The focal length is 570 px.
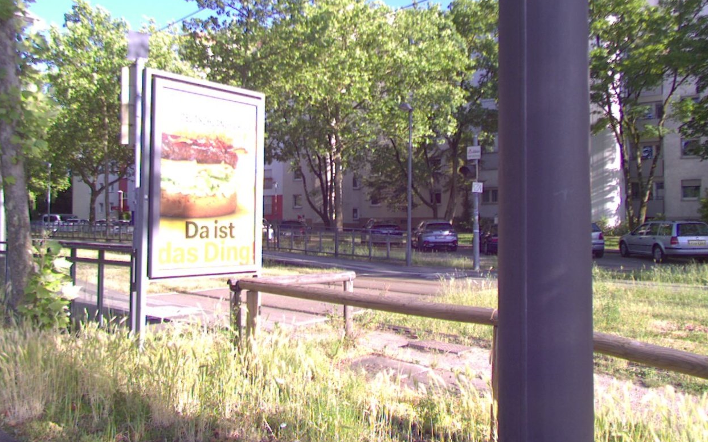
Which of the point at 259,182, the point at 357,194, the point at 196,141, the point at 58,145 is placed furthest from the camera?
the point at 357,194

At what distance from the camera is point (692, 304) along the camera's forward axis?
365 inches

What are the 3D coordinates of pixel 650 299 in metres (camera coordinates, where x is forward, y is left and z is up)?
(9.79, -5.00, -1.28)

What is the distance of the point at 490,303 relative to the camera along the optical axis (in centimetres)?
876

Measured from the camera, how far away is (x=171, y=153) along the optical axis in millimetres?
5400

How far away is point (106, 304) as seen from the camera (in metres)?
8.75

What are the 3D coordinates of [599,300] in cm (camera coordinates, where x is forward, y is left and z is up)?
(970, -411, -129)

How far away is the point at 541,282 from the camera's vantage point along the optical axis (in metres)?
11.6

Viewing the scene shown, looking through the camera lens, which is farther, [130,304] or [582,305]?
[130,304]

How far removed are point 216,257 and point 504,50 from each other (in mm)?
4320

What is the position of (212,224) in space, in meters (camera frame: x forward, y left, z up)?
(5.76, 1.45, -0.03)

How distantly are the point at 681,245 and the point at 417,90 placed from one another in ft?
47.4

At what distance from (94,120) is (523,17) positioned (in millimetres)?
33725

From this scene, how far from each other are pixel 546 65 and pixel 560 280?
10.1 m

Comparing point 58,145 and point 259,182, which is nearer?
point 259,182

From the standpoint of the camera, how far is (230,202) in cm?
591

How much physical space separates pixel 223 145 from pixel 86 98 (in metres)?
25.6

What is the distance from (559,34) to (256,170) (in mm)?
4617

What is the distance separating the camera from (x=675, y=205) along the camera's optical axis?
3900 centimetres

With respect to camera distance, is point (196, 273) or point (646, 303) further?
point (646, 303)

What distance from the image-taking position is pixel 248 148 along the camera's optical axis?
6150mm

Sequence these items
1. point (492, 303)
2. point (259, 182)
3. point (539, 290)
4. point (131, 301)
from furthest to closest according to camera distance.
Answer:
1. point (539, 290)
2. point (131, 301)
3. point (492, 303)
4. point (259, 182)

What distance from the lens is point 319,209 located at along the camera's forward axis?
5127 centimetres
